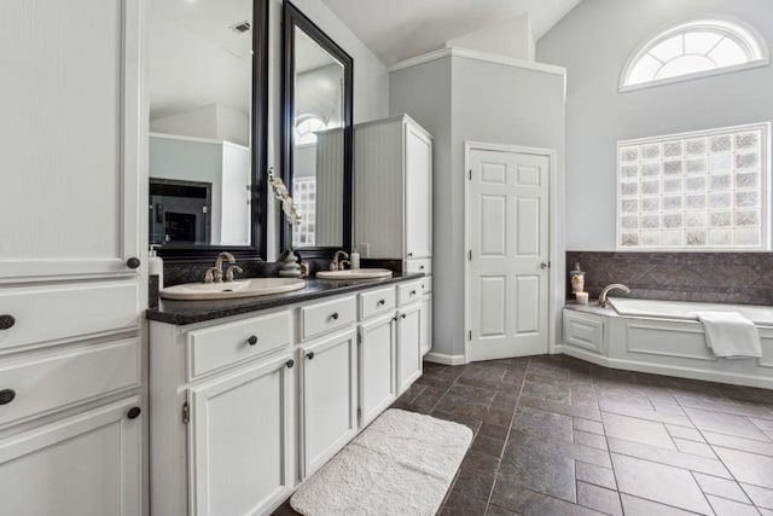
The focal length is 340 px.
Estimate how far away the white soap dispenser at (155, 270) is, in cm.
115.7
